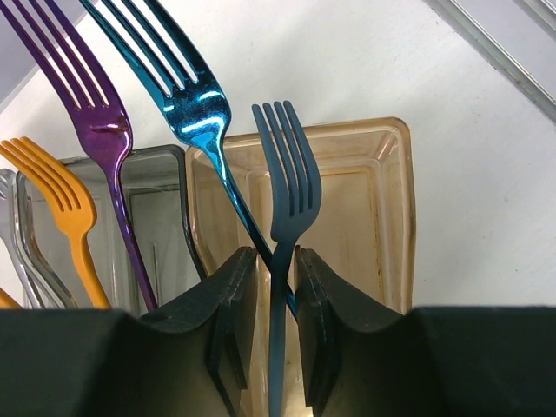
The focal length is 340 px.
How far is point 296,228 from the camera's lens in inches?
5.00

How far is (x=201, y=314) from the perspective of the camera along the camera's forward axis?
0.248 feet

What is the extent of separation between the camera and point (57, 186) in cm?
14.8

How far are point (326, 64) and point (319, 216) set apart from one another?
0.08m

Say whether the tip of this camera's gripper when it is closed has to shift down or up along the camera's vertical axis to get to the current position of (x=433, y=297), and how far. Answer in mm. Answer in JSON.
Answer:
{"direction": "down", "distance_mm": 26}

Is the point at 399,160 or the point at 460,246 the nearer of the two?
the point at 399,160

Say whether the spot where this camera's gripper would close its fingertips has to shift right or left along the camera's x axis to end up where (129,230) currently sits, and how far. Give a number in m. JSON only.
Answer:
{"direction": "left", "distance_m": 0.059}

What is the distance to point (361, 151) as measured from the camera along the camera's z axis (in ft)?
0.50

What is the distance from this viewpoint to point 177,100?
114 millimetres

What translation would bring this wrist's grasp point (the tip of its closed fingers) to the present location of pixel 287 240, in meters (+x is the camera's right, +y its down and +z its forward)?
(0.007, -0.007, -0.022)

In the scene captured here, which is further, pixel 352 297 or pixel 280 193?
pixel 280 193

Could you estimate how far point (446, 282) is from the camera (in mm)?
169

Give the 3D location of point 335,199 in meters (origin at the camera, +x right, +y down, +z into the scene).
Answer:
(0.031, -0.004, 0.180)

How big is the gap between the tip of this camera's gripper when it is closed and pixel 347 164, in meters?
0.06

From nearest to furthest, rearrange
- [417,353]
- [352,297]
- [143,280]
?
[417,353], [352,297], [143,280]

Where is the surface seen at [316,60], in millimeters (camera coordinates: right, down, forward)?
(22, -80, 185)

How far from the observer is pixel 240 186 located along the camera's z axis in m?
0.18

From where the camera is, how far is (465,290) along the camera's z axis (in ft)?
0.55

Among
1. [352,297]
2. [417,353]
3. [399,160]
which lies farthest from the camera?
[399,160]

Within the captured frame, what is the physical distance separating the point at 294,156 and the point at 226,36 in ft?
0.37

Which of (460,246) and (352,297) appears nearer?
(352,297)

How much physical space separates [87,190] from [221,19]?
124mm

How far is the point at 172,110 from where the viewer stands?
11.5 cm

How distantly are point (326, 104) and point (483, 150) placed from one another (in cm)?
8.2

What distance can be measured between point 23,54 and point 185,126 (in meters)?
0.19

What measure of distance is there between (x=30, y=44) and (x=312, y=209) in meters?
0.11

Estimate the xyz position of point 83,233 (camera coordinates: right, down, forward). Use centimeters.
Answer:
(-8.6, 1.2, 15.2)
